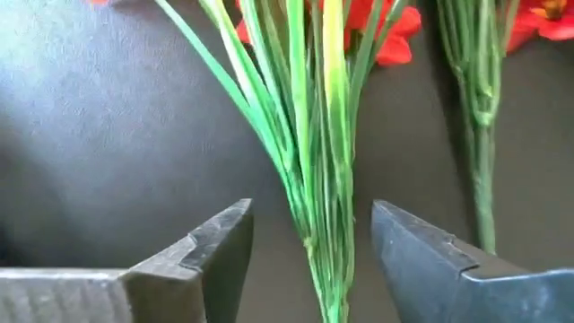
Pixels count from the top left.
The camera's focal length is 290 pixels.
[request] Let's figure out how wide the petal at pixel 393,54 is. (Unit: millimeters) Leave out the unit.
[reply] 11
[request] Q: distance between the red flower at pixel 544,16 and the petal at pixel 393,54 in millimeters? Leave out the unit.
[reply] 58
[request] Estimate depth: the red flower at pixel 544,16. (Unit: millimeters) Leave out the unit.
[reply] 105
